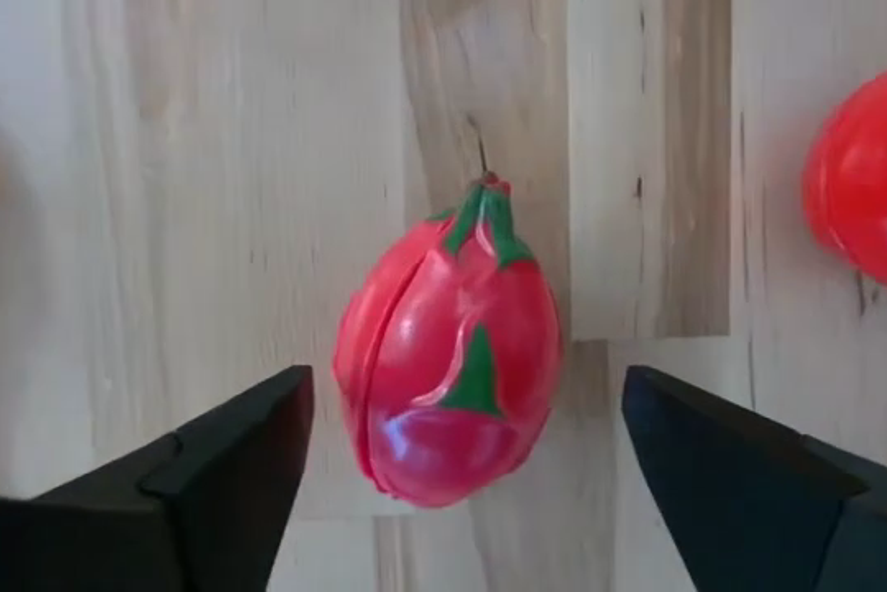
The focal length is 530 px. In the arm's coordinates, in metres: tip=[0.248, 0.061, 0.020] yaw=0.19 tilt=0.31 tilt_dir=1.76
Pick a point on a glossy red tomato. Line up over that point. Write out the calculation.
Glossy red tomato: pixel (879, 173)
Spot straight below the gripper: (482, 394)
Error right in the picture ≈ 0.085 m
Error up in the picture ≈ 0.045 m
Picture right, in the arm's axes = (cos(yaw), sin(yaw)) = (cos(0.19), sin(0.19)) = (0.982, 0.189)
Picture up, in the arm's axes = (-sin(yaw), cos(yaw)) = (-0.189, 0.982)
Move = error right × picture right + error up × picture up = 0.085 × (0.982, 0.189) + 0.045 × (-0.189, 0.982) = (0.075, 0.060) m
Target = tip + move = (0.248, 0.061) + (0.075, 0.060) = (0.323, 0.121) m
Length of the move = √(0.075² + 0.060²) = 0.096 m
Lined up before the move (within 0.02 m)? 0.096 ≥ 0.02, so no
